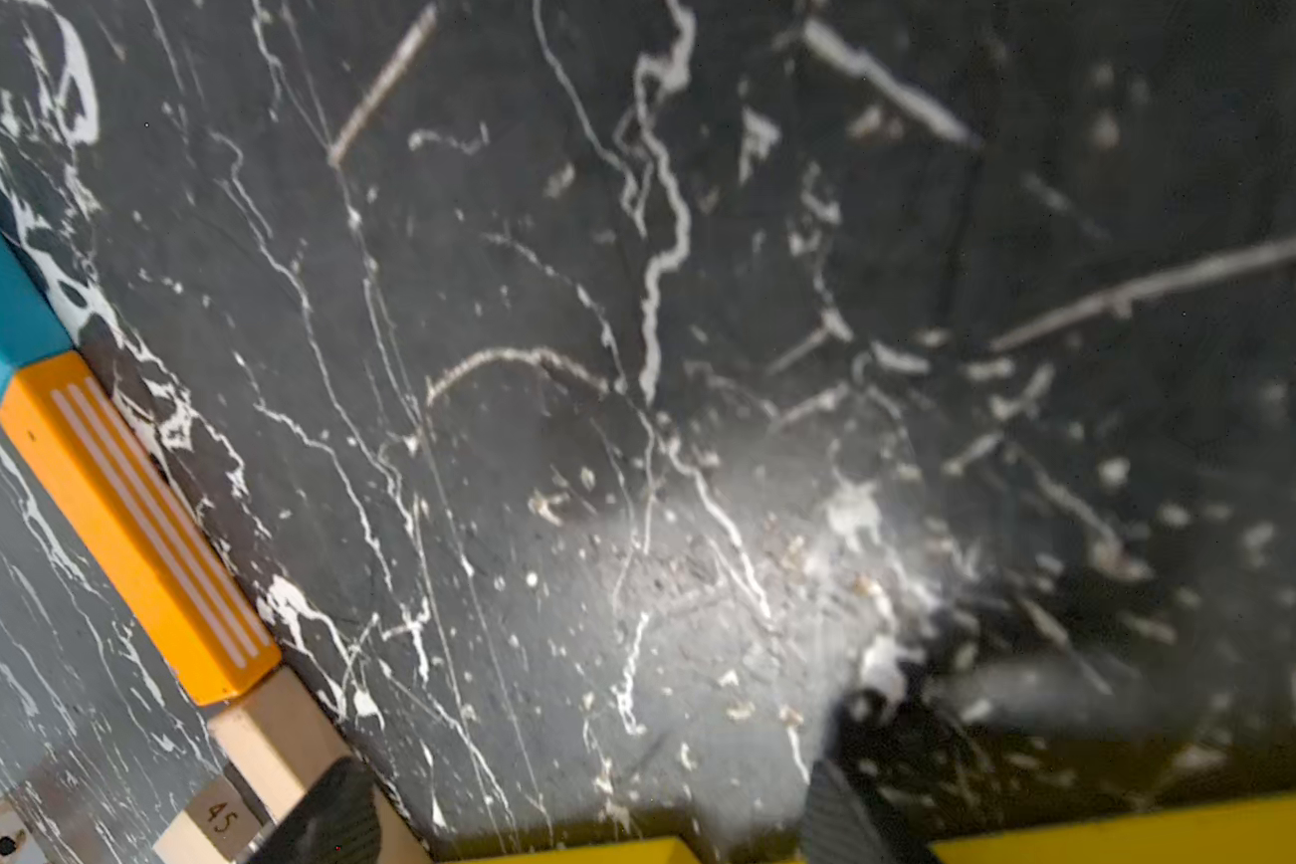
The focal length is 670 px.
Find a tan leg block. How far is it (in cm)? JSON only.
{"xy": [213, 832], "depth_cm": 23.1}
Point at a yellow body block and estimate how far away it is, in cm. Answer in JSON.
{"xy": [74, 438], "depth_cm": 15.5}
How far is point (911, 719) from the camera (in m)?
0.088
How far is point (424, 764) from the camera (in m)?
0.160
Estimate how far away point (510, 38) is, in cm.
7.7
